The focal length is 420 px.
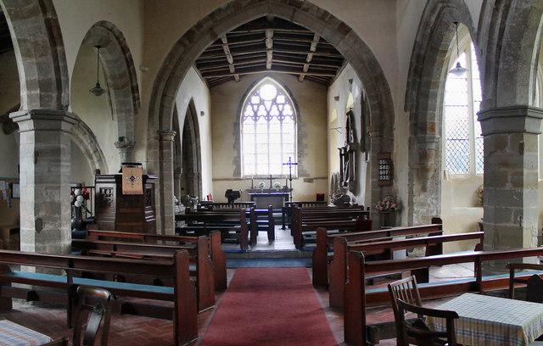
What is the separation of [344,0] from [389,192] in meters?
4.23

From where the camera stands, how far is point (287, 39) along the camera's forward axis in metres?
11.6

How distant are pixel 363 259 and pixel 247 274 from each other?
3231 millimetres

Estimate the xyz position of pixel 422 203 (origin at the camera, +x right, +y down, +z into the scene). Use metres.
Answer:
(2.92, 0.60, 8.05)

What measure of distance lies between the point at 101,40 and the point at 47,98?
281 cm

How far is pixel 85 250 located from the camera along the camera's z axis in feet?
17.7

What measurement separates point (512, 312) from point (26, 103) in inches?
226

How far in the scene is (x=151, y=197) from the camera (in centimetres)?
808

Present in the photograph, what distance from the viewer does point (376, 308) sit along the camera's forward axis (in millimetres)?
4512

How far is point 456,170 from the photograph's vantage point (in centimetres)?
941

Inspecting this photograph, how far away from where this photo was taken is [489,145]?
505 cm

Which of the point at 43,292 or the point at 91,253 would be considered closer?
the point at 43,292

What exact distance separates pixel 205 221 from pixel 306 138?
9.74 m

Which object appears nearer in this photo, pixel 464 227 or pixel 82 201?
pixel 82 201

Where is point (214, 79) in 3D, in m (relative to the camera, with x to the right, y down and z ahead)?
(-2.30, -3.77, 16.70)

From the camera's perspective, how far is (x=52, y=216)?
5270 mm

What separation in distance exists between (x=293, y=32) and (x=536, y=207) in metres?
8.11

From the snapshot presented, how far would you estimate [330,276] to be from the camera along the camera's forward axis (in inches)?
185

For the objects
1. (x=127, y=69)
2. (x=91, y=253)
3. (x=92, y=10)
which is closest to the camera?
(x=91, y=253)

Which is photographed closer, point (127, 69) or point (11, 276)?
point (11, 276)

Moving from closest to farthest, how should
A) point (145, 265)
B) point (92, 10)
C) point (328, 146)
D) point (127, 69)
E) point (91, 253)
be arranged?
1. point (145, 265)
2. point (91, 253)
3. point (92, 10)
4. point (127, 69)
5. point (328, 146)

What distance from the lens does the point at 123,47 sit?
26.8 ft

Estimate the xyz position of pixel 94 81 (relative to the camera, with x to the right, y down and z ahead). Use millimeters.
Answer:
(-4504, -2322, 10586)
